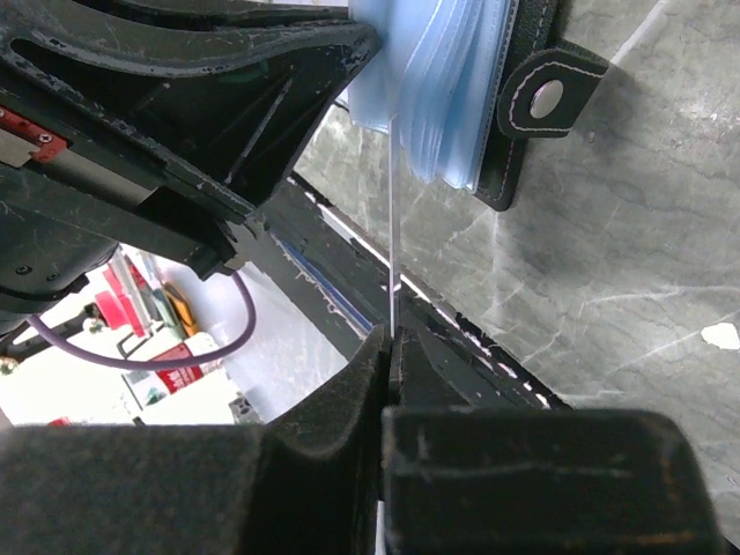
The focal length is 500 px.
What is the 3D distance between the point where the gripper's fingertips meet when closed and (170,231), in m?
0.075

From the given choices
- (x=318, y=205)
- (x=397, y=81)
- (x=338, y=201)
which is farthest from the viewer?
(x=318, y=205)

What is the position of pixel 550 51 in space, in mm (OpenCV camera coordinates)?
(41, -51, 110)

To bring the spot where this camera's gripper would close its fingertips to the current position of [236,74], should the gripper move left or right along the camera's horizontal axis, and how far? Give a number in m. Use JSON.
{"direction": "left", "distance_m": 0.049}

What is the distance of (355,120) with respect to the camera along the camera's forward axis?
217 mm

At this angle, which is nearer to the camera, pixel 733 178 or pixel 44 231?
pixel 733 178

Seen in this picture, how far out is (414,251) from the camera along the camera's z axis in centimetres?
24.4

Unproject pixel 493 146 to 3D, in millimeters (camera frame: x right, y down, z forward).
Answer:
(42, -45, 167)

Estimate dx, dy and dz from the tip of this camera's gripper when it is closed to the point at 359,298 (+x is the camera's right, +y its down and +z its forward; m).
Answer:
(-0.015, -0.005, 0.166)

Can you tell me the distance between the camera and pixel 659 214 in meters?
0.135

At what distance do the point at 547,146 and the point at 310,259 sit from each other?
0.711 ft

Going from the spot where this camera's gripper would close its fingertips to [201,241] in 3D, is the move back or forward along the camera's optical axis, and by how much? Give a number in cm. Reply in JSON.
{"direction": "forward", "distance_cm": 1.9}

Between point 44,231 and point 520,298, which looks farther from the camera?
point 520,298

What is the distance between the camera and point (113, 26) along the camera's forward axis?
0.411 feet

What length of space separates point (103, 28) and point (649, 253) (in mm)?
156

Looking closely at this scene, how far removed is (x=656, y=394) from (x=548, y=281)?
53 mm

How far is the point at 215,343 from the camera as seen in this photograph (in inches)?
30.40

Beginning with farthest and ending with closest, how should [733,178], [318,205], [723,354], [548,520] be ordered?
[318,205] > [723,354] > [733,178] > [548,520]

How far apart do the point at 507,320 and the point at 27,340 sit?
136.8 cm

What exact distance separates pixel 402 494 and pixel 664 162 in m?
0.131

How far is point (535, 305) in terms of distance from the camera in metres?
0.192

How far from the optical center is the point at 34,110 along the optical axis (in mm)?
107

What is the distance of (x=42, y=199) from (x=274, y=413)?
0.574m

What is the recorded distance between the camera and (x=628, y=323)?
0.523 ft

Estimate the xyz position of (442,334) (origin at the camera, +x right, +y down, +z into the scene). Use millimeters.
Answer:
(37, 29, 255)

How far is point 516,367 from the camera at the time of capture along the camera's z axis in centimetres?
21.8

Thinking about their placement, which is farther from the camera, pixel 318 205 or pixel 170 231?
pixel 318 205
